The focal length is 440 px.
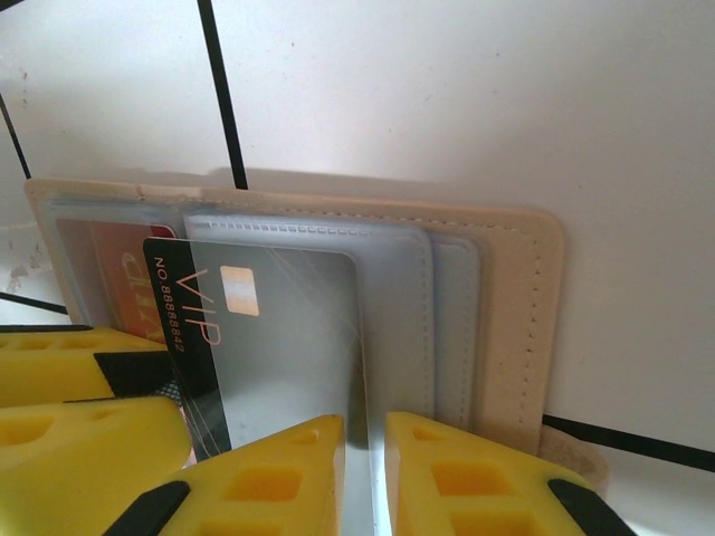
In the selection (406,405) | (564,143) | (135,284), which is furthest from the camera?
(135,284)

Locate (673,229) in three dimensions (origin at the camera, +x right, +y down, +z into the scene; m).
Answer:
(0.045, -0.006, 0.062)

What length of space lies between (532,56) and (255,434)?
0.323 ft

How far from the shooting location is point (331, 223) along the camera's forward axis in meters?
0.082

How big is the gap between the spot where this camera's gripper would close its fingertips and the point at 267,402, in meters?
0.025

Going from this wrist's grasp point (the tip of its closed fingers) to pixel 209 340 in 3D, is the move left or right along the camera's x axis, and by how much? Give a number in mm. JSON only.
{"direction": "left", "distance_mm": 37}

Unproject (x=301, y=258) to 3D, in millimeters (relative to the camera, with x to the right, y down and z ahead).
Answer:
(-11, -3, 85)

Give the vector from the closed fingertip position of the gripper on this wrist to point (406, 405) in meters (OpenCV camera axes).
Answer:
(0.008, -0.008, -0.006)

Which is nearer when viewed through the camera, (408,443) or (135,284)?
(408,443)

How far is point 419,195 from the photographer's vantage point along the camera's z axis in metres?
0.080

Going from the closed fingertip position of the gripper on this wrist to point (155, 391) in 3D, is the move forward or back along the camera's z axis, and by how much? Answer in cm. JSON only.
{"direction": "forward", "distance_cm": 2.9}

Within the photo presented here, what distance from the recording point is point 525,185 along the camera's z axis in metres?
0.070

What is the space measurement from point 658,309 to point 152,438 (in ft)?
0.325

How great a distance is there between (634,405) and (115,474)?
0.097 m

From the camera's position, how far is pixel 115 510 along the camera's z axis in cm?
8.6

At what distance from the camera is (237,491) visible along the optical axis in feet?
0.223

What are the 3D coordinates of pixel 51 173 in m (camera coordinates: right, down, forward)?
(-0.099, -0.032, 0.141)

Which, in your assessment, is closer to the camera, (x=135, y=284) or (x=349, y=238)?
(x=349, y=238)

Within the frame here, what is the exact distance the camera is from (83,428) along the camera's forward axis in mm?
85

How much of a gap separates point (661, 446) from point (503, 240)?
0.143ft

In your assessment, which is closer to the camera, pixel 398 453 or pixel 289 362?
pixel 398 453

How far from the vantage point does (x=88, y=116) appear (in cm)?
12.1

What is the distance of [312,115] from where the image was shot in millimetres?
85

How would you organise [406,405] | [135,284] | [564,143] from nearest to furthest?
[564,143] → [406,405] → [135,284]

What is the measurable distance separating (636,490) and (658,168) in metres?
0.057

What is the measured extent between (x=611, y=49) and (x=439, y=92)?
2.4cm

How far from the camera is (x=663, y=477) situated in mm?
75
